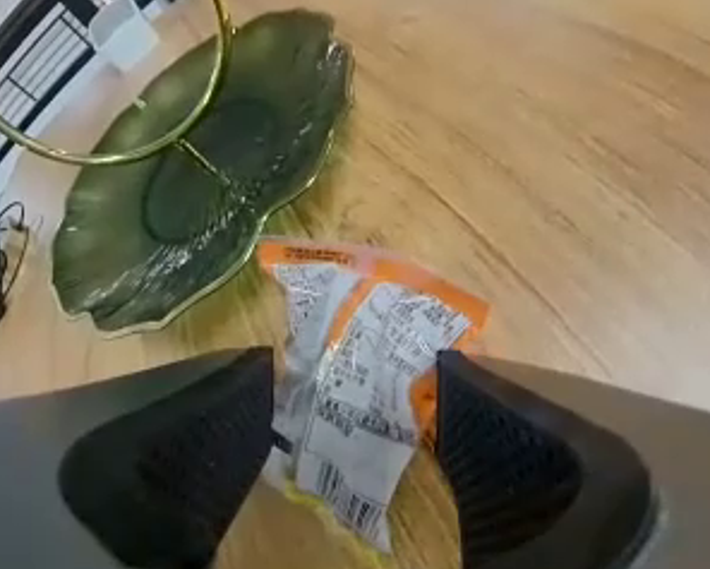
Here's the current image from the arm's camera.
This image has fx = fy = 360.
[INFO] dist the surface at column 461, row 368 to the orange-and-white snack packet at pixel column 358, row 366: 3.0 centimeters
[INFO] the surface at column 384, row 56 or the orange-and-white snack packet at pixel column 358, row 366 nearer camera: The orange-and-white snack packet at pixel column 358, row 366
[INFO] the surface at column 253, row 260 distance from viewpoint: 18.7 centimeters
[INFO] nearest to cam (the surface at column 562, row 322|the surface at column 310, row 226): The surface at column 562, row 322
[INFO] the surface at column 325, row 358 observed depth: 12.2 centimeters
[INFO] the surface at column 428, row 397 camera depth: 12.5 centimeters
